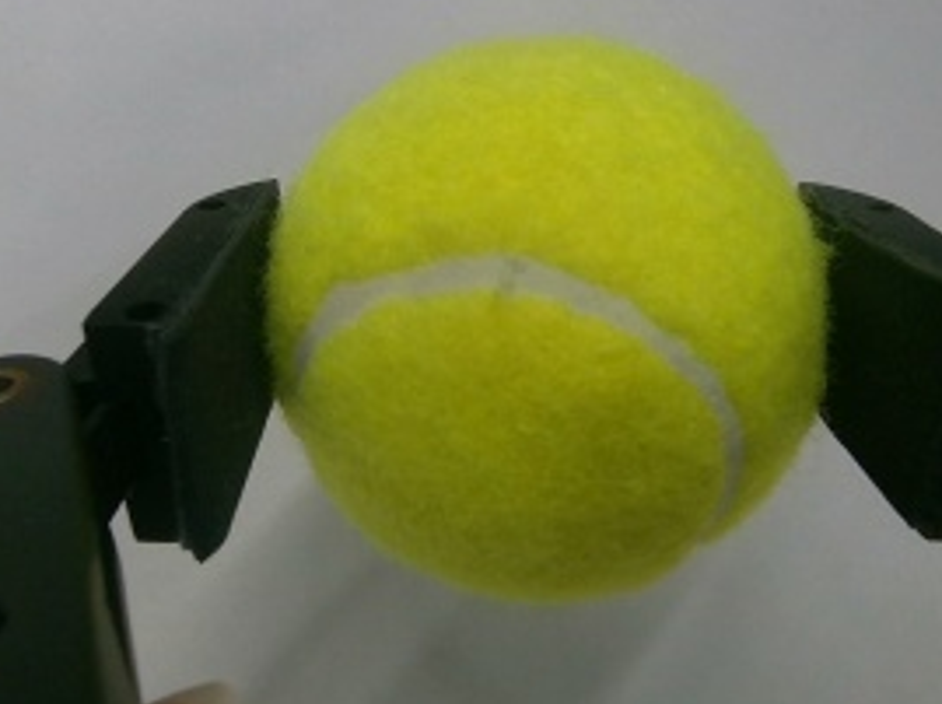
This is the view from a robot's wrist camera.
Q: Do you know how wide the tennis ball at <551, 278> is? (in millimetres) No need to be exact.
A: 66 mm
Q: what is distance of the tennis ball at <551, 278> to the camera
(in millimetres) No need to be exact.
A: 75 mm
